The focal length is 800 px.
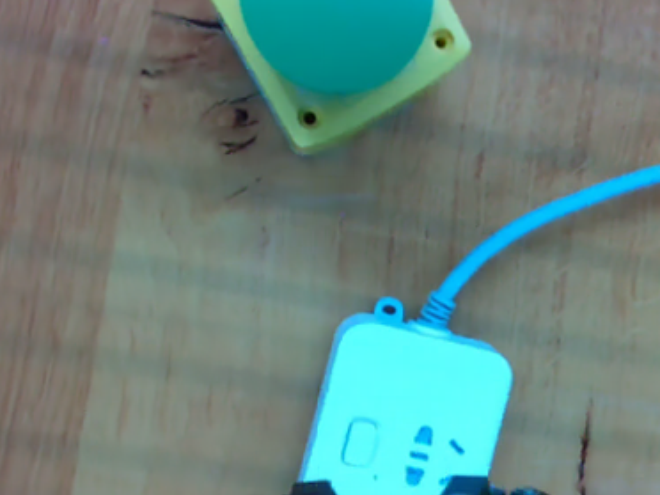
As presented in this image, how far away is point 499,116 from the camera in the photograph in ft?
1.136

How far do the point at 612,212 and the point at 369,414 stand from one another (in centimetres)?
14.1

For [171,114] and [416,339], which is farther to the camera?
[171,114]

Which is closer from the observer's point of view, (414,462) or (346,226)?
(414,462)

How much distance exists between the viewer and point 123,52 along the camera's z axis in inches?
13.33

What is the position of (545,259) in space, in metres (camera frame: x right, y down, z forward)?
(0.096, 0.005, 0.349)

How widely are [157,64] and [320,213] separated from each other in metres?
0.089

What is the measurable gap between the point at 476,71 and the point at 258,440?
185 mm

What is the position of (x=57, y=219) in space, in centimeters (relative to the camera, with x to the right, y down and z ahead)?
(-11.1, -1.1, 33.9)

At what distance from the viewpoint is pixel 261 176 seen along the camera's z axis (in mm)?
342

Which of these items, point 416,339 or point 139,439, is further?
point 139,439

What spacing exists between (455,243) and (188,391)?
0.130 m

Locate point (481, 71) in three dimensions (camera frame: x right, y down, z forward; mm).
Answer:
(65, -76, 346)

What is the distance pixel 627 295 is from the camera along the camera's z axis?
351 mm

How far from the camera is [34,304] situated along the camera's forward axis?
34.0 centimetres

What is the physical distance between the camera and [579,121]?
0.348 m

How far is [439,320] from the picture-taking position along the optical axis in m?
0.331

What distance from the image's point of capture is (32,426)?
341 mm

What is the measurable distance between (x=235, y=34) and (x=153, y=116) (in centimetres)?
7.7

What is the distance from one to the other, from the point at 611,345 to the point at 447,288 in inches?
3.33

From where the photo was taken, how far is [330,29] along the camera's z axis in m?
0.256
